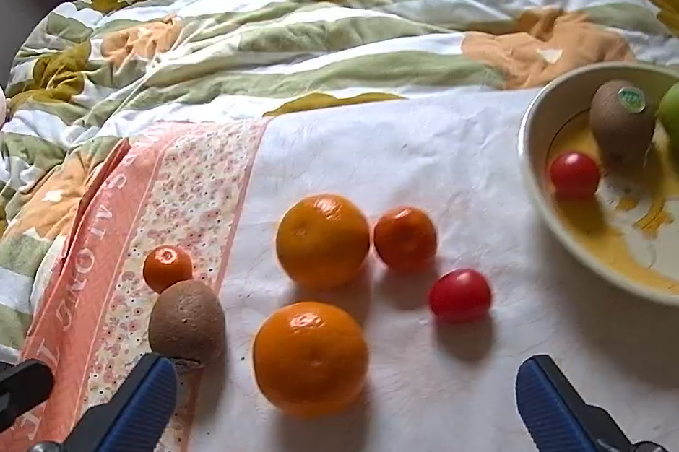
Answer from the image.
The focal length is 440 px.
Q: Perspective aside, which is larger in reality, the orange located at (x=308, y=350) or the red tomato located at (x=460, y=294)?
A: orange
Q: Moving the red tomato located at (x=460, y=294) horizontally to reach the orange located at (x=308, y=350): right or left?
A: left
